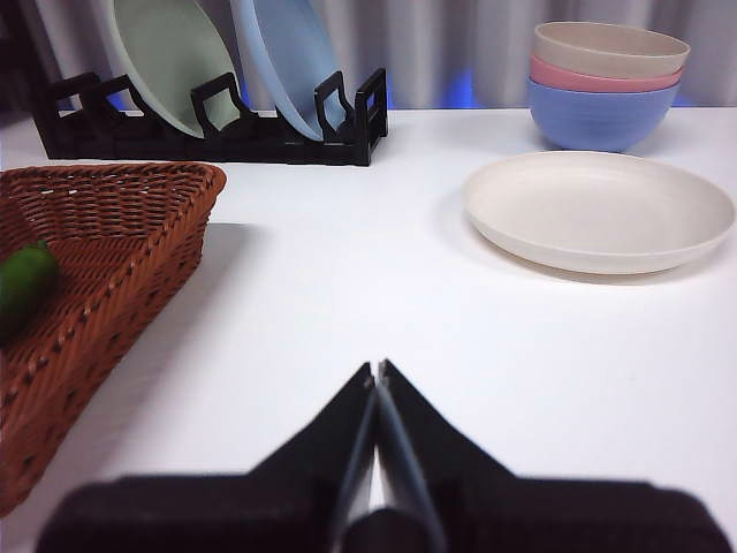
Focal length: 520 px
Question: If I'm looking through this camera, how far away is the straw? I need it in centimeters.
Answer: no straw in this image

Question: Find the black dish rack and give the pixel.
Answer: (209, 128)

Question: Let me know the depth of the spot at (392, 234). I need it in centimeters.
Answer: 44.0 cm

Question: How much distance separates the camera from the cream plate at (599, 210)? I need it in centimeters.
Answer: 44.6 cm

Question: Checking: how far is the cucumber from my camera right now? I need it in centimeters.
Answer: 31.6 cm

